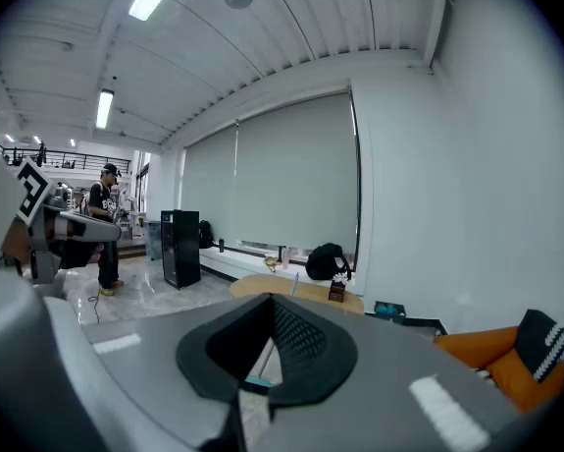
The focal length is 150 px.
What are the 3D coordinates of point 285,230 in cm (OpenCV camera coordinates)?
(5.0, 5.5, 184.3)

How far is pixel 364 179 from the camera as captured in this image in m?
1.225

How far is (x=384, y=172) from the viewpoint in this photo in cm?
114.4

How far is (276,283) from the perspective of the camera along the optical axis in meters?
1.214

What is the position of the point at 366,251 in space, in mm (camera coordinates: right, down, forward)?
(766, 228, 1250)

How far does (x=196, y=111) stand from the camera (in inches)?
82.24

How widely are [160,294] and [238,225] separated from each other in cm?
144.9

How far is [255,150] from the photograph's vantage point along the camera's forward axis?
1.982 m

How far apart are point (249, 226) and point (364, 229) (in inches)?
57.98

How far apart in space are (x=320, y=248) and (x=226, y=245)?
159.9 centimetres

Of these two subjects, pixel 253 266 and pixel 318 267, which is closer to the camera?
pixel 318 267

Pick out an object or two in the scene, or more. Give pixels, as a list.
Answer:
- broom handle (295,282)

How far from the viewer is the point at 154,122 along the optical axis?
204.7cm

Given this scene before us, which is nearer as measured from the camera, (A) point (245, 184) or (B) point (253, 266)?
(B) point (253, 266)

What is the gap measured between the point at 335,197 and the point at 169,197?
3562 millimetres

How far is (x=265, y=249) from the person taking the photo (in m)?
2.119

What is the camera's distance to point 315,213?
5.477ft

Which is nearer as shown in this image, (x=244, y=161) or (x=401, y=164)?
(x=401, y=164)
